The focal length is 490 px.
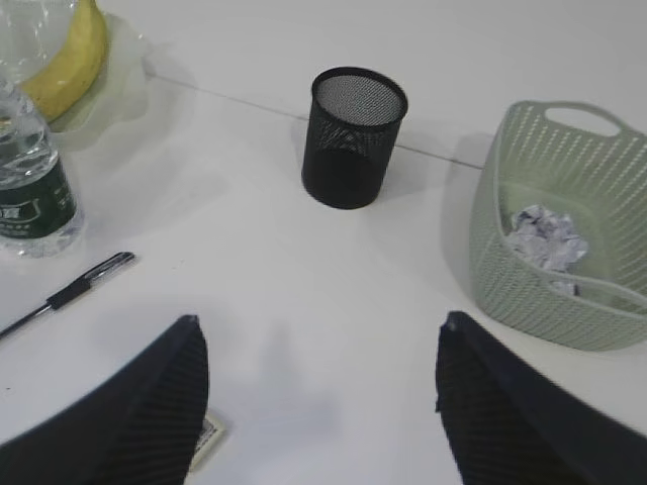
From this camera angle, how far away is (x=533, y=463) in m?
0.071

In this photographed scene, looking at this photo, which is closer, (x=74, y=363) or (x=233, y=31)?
(x=74, y=363)

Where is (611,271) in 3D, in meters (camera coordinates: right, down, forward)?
(0.258, 0.043, 0.450)

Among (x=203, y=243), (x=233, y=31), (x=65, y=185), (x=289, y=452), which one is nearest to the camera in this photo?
(x=289, y=452)

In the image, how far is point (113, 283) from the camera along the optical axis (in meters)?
0.384

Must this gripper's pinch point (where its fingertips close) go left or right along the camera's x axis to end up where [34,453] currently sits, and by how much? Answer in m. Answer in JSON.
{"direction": "left", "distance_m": 0.037}

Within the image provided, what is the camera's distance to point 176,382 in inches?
3.73

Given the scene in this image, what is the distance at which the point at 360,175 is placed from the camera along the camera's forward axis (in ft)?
1.423

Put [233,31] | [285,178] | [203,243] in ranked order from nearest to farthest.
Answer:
[203,243], [285,178], [233,31]

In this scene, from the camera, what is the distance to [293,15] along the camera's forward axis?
68.5 cm

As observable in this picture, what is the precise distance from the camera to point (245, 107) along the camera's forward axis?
0.543 metres

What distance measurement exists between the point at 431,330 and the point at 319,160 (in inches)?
6.75

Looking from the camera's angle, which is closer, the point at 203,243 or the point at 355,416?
the point at 355,416

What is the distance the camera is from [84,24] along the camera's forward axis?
0.505 m

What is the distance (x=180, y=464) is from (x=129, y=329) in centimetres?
28.7

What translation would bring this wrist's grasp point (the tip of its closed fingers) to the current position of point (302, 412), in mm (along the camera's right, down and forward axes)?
(-14, 104, 218)

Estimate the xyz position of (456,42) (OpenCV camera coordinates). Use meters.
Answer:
(0.182, -0.250, 0.690)

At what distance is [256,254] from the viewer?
419mm

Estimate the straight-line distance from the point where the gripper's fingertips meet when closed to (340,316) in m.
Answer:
0.273

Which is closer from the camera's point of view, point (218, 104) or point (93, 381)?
point (93, 381)

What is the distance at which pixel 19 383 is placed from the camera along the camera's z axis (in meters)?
0.327

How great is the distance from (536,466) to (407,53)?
649 millimetres

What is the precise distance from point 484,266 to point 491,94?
32.4 centimetres

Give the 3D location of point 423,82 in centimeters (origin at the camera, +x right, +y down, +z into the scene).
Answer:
(12.2, -17.6, 62.2)

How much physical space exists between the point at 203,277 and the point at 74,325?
0.315 feet

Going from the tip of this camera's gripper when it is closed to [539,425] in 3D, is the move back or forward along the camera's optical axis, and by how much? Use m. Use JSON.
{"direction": "back", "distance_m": 0.049}

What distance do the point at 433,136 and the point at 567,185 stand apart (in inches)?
5.76
